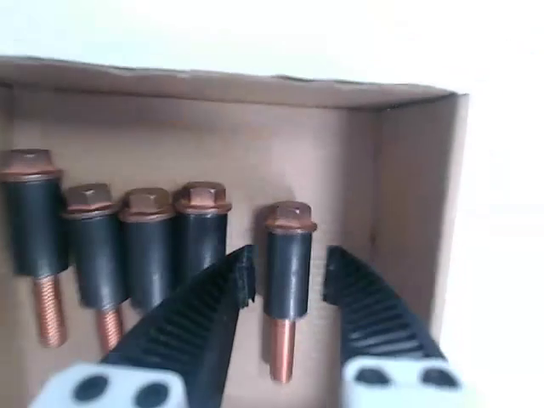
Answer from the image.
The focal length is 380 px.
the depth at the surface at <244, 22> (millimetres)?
146 millimetres.
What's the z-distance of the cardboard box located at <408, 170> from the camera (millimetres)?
143 millimetres.
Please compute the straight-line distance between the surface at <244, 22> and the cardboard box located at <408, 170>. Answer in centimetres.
8.3 centimetres.
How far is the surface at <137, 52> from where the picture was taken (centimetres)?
14.3 centimetres.
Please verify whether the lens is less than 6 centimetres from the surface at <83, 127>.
No.
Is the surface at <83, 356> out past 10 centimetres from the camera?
Yes.
